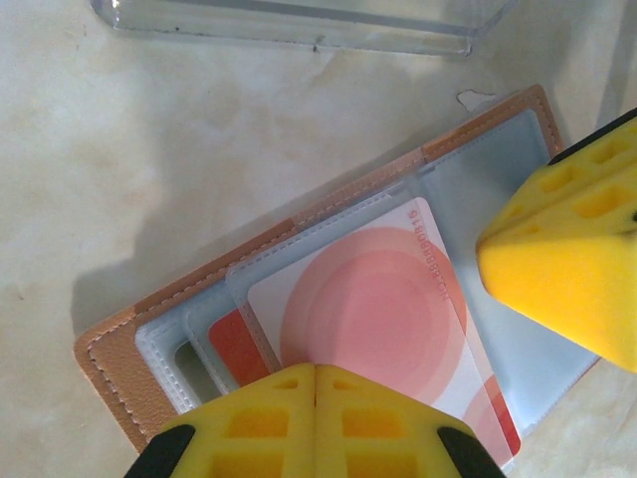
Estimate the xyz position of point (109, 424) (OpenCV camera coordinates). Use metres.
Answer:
(-0.047, 0.042, 0.090)

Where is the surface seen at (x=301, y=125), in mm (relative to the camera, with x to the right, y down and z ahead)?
(-3, -31, 103)

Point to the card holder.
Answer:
(119,363)

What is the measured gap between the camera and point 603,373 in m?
0.163

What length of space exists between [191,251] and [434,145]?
77 mm

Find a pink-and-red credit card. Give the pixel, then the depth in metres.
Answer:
[373,314], 0.103 metres

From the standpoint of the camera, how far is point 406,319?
0.106 m

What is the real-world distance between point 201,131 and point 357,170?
0.044 metres

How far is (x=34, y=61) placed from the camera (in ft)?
0.262

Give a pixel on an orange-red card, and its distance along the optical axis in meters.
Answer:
(234, 344), 0.092 meters

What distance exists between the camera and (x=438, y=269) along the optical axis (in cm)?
11.0

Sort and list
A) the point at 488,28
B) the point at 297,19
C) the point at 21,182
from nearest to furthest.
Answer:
the point at 21,182 < the point at 297,19 < the point at 488,28

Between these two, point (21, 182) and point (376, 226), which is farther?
point (376, 226)

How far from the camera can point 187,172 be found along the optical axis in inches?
3.66

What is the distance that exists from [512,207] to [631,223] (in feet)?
0.115

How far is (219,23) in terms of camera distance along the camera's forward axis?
0.094 metres

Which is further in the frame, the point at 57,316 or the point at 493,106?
the point at 493,106

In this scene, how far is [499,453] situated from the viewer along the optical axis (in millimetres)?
120

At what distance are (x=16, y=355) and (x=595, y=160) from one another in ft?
0.475

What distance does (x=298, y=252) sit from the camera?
0.323ft
